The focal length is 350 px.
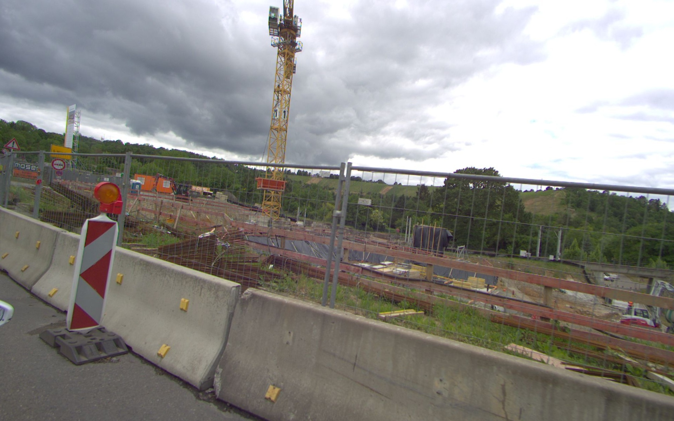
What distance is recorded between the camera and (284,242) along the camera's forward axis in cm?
899

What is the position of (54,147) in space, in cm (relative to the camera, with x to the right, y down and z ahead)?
(-1404, -347, 1711)

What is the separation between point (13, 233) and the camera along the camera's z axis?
585 cm

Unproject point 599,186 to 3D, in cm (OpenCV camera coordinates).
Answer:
(181, -23, 240)

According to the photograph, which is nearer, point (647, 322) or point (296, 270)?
point (296, 270)

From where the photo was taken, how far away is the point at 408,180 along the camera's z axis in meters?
2.90

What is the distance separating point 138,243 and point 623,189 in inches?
407

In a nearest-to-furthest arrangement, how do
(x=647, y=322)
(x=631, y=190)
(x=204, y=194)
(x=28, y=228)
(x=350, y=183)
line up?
(x=631, y=190)
(x=350, y=183)
(x=28, y=228)
(x=647, y=322)
(x=204, y=194)

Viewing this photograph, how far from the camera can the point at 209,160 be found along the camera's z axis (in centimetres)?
411

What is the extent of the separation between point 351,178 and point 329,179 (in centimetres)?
23

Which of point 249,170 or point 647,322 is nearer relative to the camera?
point 249,170

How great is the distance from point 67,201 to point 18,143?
53.1ft

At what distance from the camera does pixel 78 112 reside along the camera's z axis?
38.1 metres

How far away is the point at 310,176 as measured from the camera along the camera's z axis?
10.7 ft

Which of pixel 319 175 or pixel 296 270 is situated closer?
pixel 319 175

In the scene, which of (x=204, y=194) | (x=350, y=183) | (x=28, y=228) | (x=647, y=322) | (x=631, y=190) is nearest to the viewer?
(x=631, y=190)

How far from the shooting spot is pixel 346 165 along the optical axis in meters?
3.16

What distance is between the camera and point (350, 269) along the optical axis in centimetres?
766

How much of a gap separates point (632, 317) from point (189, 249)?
4173 cm

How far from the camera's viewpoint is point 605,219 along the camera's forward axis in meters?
2.35

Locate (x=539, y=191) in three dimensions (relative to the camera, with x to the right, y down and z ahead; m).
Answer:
(1.46, -0.20, 2.53)

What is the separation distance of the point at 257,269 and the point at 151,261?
260 cm

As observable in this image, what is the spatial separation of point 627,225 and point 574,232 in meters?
0.30
